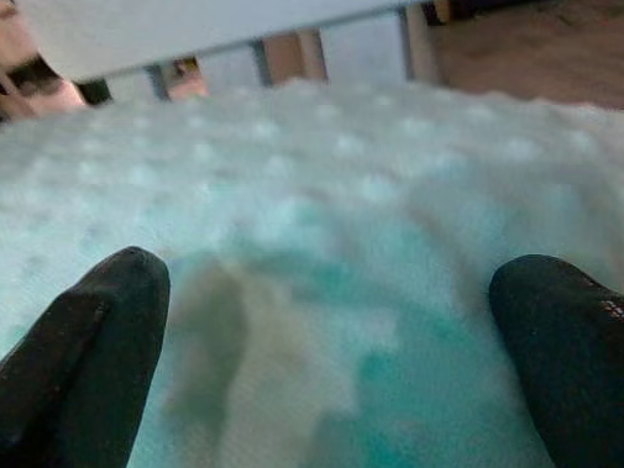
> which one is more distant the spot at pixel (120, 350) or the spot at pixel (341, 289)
The spot at pixel (341, 289).
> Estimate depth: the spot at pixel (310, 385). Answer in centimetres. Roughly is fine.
10cm.
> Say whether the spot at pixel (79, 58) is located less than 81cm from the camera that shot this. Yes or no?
Yes.
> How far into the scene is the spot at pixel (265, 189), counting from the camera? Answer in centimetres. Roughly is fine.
15cm.
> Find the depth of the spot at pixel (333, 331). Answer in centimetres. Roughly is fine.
11cm.
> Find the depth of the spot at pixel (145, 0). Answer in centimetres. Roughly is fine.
32cm.
